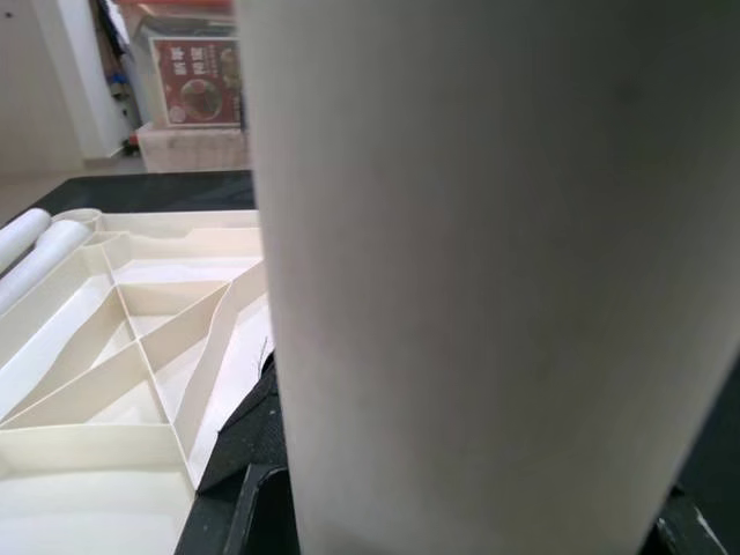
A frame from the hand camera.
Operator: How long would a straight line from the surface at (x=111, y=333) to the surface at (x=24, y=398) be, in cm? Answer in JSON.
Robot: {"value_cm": 7.5}
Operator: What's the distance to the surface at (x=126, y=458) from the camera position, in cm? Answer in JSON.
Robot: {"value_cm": 25.1}
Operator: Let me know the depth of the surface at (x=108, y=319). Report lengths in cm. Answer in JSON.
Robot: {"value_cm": 36.2}
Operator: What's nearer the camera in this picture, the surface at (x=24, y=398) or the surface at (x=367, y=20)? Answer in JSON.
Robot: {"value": "surface at (x=367, y=20)"}
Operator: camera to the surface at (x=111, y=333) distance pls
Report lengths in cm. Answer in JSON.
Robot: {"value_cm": 35.3}
